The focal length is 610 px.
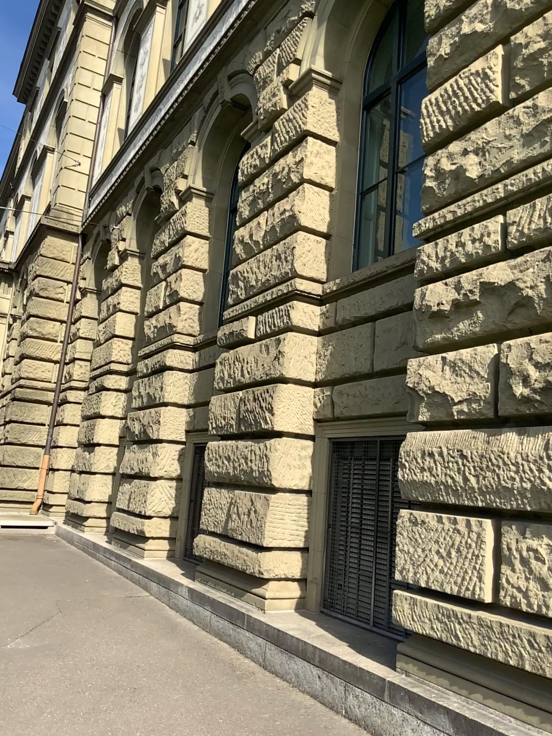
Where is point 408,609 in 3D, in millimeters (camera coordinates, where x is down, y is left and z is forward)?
(1539, -823, 3783)

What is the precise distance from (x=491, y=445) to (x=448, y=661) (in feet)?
4.16

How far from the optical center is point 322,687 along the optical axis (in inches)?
165

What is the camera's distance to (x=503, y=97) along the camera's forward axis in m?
3.92

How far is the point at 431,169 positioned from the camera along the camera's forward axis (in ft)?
14.5

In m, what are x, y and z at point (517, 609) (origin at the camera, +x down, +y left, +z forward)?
(1.29, -1.26, 3.17)

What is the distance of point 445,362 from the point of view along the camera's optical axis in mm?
3900

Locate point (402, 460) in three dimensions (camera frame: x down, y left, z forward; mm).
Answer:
(666, -850, 4086)

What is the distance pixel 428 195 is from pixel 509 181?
2.45 ft

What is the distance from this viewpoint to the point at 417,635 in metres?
3.72

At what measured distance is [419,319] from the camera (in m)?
4.23

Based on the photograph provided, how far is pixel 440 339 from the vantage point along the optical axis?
4.04 metres

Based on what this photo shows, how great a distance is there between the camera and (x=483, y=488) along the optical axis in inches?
136

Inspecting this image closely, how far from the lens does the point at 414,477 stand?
3945 mm

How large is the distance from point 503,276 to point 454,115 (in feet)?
4.61
